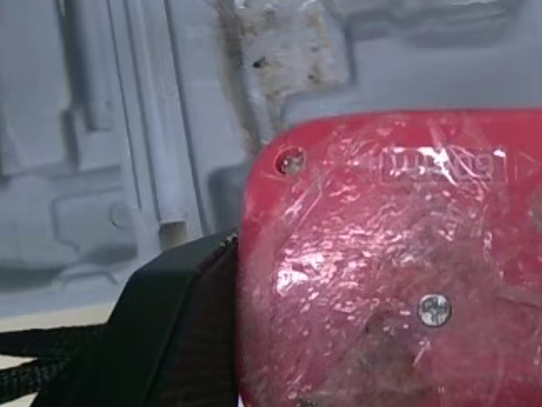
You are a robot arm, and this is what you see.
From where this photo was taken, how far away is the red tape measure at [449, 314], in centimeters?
8.2 cm
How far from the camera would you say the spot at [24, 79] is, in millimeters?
203 mm
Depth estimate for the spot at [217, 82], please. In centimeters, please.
19.3 cm
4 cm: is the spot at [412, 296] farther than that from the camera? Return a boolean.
true
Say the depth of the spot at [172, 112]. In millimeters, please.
192 mm
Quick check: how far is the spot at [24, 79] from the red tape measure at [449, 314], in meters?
0.161 m
